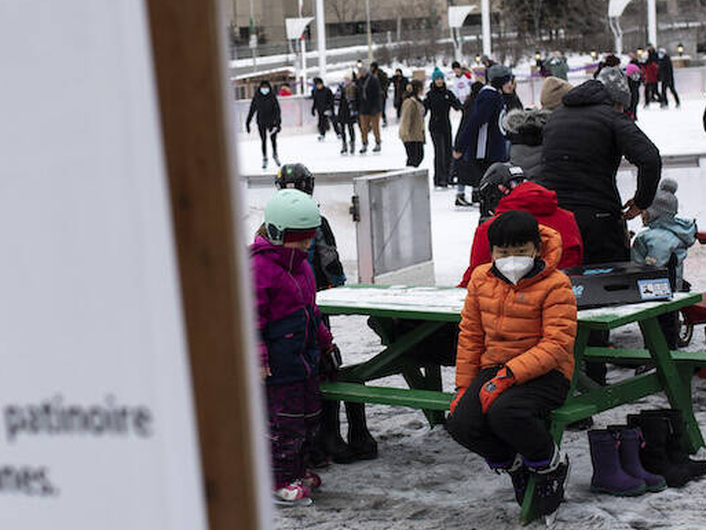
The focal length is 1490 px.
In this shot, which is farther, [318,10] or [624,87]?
[318,10]

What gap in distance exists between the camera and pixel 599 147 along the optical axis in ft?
26.8

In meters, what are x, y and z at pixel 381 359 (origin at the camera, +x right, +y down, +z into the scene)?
(0.14, 0.48, 7.61)

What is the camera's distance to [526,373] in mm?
5982

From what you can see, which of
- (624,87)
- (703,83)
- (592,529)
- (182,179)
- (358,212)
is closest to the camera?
(182,179)

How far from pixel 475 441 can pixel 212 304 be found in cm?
489

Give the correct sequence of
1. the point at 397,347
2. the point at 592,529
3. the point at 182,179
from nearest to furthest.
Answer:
the point at 182,179 < the point at 592,529 < the point at 397,347

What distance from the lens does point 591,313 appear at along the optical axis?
693 cm

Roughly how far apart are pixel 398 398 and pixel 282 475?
2.06ft

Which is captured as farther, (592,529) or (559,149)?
(559,149)

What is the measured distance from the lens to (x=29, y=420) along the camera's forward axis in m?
1.38

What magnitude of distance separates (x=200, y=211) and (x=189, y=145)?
0.06 meters

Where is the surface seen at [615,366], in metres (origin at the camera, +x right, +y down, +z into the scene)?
(1.56, 0.60, 9.00)

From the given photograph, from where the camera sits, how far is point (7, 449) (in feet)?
4.59

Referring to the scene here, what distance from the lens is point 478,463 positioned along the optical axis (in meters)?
7.26

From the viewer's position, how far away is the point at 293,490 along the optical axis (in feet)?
22.0

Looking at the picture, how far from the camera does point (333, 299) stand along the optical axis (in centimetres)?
785

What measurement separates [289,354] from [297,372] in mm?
88

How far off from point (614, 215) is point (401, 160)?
17.9m

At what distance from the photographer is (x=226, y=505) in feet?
4.36

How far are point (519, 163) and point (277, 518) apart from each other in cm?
392

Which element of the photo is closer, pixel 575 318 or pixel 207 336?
pixel 207 336

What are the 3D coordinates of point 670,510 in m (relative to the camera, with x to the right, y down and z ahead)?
(1.31, 1.01, 6.29)
